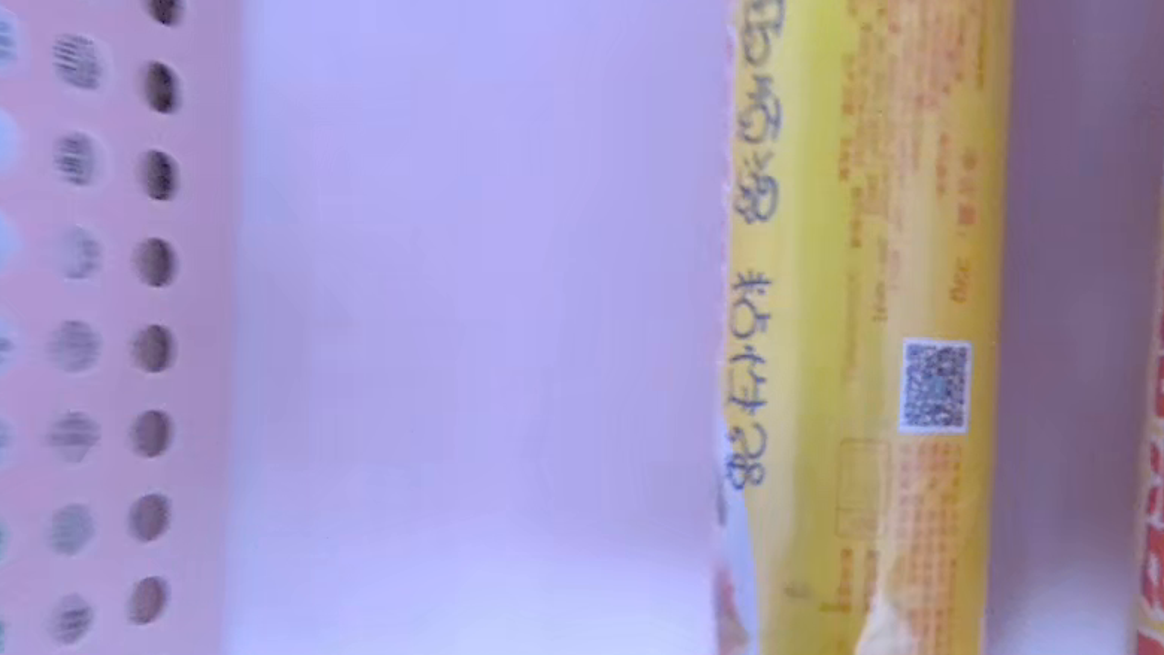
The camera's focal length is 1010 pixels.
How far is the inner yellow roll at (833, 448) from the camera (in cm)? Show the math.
Real size ≈ 3.6 cm
Opposite edges: (721, 444), (992, 454)
Apparent size = √((992 − 721)² + (454 − 444)²) = 271 px
Depth = focal length × real size ÷ apparent size = 1010 × 3.6 ÷ 271 = 13.4 cm
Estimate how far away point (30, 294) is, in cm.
16.7
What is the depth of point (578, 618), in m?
0.189
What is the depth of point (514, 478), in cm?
19.2
